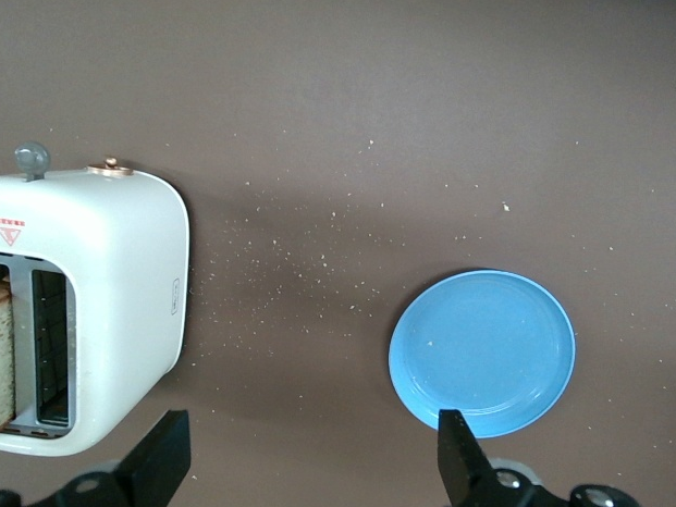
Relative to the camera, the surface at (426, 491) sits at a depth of 518 mm.
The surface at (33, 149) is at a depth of 300 mm.
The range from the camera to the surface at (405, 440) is 503 mm.
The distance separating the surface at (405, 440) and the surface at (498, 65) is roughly 424 mm.
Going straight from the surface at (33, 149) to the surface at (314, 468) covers 445 mm.
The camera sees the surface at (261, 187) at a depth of 441 mm.
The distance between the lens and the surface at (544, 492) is 104 mm.
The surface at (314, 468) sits 517 mm from the camera.
